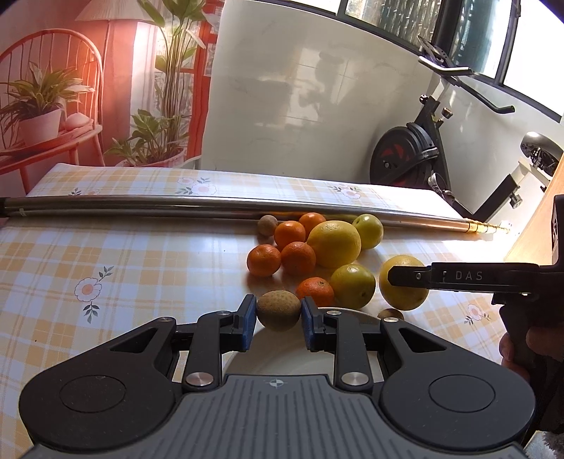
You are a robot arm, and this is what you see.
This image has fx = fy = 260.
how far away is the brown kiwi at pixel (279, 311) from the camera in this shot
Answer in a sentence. The z-distance from the camera to the brown kiwi at pixel (279, 311) is 13.2cm.
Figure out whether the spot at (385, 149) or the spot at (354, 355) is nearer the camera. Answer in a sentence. Comparing the spot at (354, 355) and the spot at (385, 149), the smaller distance from the camera belongs to the spot at (354, 355).
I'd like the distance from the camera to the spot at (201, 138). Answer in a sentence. The depth of the spot at (201, 138) is 110.1cm.
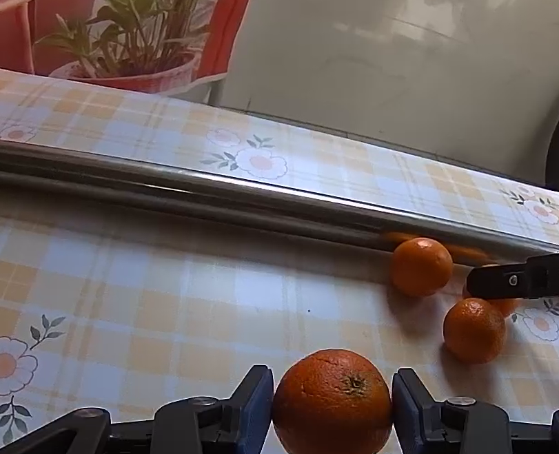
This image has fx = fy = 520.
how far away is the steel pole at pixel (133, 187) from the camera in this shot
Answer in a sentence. The z-distance from the camera to the steel pole at pixel (133, 187) is 29.0cm.
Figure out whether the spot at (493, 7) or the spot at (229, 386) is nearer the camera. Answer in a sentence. Comparing the spot at (229, 386) and the spot at (493, 7), the smaller distance from the camera belongs to the spot at (229, 386).
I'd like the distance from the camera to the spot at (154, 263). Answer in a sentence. The depth of the spot at (154, 263) is 27.5cm.
